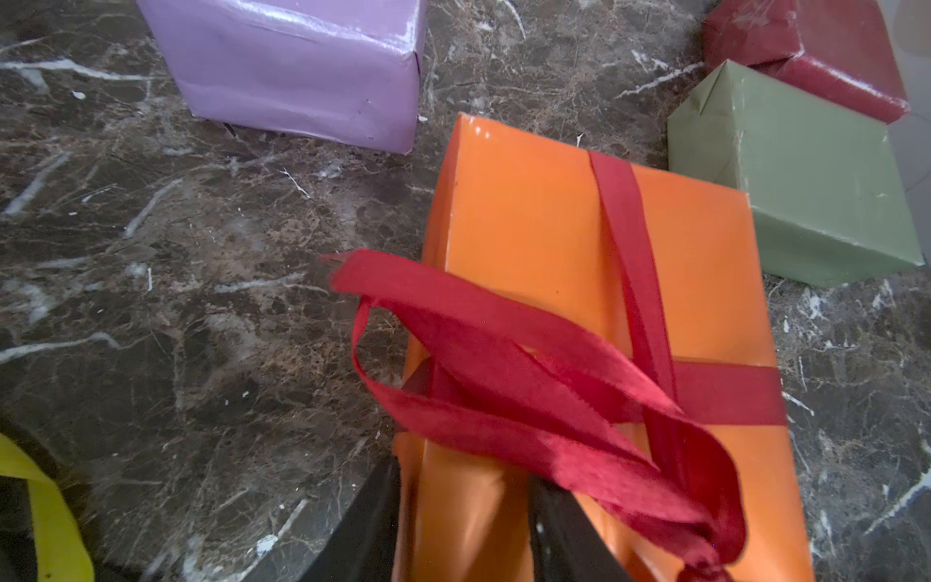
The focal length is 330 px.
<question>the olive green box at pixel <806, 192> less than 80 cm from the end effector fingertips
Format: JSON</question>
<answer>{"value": true}</answer>
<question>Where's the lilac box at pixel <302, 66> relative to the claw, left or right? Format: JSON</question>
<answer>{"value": "left"}</answer>
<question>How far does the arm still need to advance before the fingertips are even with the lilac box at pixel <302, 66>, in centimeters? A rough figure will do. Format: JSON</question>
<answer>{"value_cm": 14}</answer>
